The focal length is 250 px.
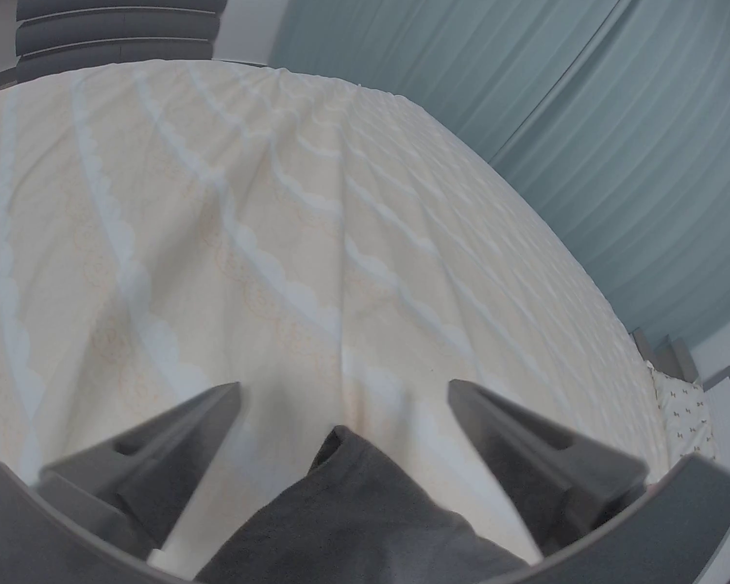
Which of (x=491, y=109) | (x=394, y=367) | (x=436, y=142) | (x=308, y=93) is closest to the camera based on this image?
(x=394, y=367)

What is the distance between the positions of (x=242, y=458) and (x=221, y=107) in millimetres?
311

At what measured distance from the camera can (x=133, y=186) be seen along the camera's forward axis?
0.117 metres

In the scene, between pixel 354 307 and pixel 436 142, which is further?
pixel 436 142

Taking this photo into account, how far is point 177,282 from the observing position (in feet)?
0.360

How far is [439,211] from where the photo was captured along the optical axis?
12.62 inches

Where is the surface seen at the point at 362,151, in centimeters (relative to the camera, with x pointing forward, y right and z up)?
(30.7, -0.1, 18.8)

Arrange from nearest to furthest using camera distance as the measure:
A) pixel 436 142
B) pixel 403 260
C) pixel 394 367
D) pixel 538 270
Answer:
1. pixel 394 367
2. pixel 403 260
3. pixel 538 270
4. pixel 436 142

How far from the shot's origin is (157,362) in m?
0.089

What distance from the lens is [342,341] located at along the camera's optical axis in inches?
5.77

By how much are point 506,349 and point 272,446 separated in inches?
8.81

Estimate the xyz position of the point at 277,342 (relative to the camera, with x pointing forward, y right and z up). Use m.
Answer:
(0.126, -0.045, -0.027)

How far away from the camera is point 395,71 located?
40.97 inches

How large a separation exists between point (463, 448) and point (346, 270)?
145 millimetres

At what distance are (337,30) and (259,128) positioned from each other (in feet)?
5.238

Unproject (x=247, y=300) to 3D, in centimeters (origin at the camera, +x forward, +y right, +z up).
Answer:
(12.8, -6.3, -0.6)

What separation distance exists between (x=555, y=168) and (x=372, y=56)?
3.665 ft

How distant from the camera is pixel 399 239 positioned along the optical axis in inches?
9.17

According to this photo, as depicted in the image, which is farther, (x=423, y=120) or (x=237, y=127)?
(x=423, y=120)

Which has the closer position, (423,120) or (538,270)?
(538,270)

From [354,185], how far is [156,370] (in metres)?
0.231

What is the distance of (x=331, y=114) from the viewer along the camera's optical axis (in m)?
0.328

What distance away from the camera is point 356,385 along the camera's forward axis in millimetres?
137
